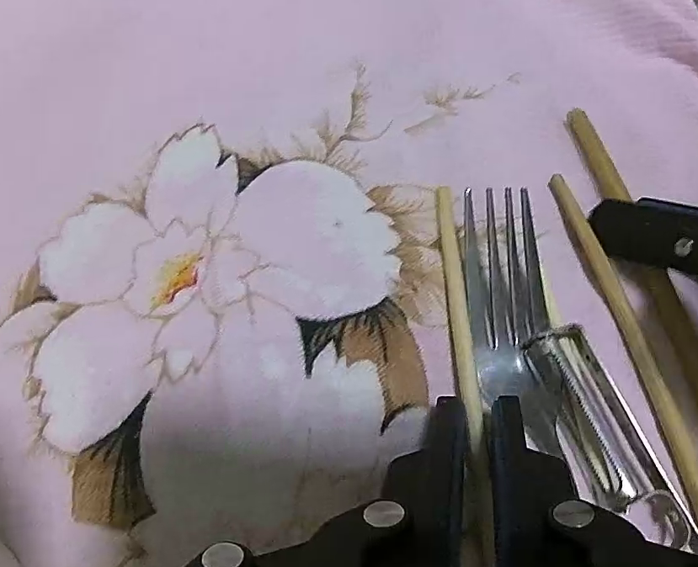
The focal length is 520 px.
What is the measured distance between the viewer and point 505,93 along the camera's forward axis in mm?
185

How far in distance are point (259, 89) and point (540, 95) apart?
11.1 cm

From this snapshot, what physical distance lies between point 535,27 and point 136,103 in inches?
7.03

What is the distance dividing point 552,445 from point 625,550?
6.0 cm

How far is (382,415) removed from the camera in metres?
0.12

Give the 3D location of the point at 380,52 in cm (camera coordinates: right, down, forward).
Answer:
(0.9, -8.8, 18.4)

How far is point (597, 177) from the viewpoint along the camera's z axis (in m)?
0.17

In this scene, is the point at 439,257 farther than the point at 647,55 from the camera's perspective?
No

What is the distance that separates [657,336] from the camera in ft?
0.46

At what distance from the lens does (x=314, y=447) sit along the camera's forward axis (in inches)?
4.40

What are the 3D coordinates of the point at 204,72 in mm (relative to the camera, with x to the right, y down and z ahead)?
(-54, -72, 166)

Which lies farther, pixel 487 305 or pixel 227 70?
pixel 227 70

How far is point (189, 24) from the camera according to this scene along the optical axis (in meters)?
0.18

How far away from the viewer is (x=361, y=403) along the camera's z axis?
4.69 inches

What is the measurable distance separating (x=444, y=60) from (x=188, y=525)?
0.18 meters

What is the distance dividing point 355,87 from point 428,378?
10.4 cm

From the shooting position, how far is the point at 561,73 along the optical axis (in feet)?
0.65

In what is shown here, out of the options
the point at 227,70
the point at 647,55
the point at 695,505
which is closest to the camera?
the point at 695,505

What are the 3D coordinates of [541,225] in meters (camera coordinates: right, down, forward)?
(0.061, -0.019, 0.156)

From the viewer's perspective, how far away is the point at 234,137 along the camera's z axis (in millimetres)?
153

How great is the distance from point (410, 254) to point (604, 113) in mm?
119

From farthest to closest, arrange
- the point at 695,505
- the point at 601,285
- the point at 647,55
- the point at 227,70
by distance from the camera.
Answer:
the point at 647,55 → the point at 227,70 → the point at 601,285 → the point at 695,505

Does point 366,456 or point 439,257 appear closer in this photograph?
point 366,456
